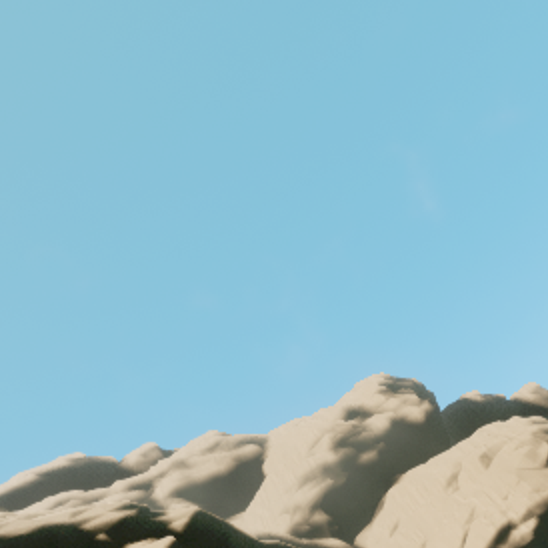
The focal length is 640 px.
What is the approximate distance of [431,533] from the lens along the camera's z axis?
191 feet

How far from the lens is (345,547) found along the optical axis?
63.2 metres

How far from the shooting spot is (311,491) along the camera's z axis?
72.0 m

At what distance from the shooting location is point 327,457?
76.9m

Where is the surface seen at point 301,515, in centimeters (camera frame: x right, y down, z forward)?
(317, 2728, 6956)

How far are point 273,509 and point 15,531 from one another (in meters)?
60.2

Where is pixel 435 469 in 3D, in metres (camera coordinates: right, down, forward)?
(17.30, 21.04, 64.64)

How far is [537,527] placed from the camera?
4979 cm

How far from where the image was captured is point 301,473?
75024 millimetres

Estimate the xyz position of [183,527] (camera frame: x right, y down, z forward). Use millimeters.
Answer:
(-2114, 6157, 15368)

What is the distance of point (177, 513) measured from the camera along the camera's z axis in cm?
1606

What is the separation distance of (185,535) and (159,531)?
66cm

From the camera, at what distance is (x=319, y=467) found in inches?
2966

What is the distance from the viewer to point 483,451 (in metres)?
61.3
